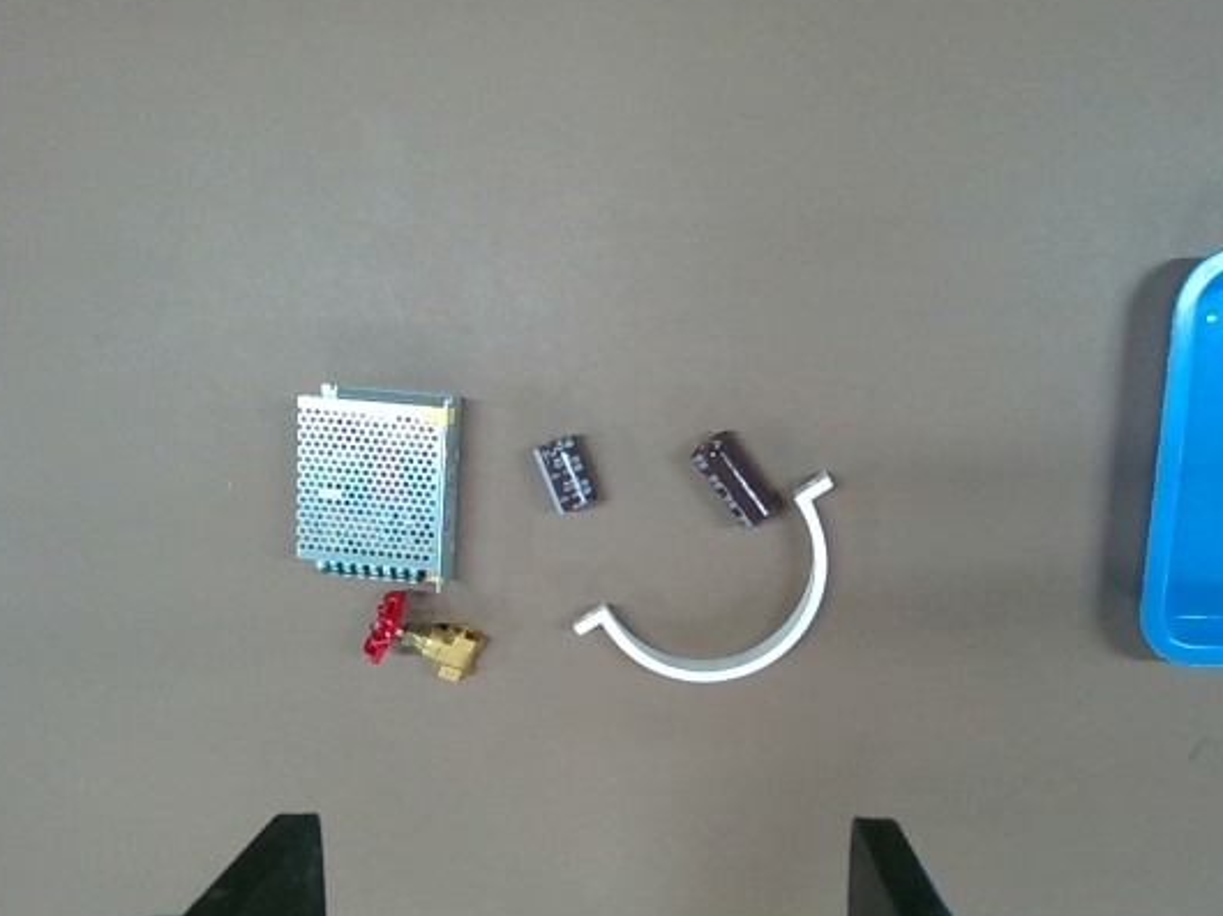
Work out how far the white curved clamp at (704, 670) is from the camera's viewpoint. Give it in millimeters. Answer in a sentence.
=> The white curved clamp at (704, 670) appears at a camera distance of 617 mm.
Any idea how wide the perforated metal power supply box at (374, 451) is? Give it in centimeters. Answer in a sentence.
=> From the image, the width of the perforated metal power supply box at (374, 451) is estimated at 10.5 cm.
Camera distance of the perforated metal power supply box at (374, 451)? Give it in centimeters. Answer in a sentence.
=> The range from the camera to the perforated metal power supply box at (374, 451) is 58.3 cm.
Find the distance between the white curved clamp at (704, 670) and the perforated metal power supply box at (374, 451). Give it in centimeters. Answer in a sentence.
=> The distance from the white curved clamp at (704, 670) to the perforated metal power supply box at (374, 451) is 26.5 cm.
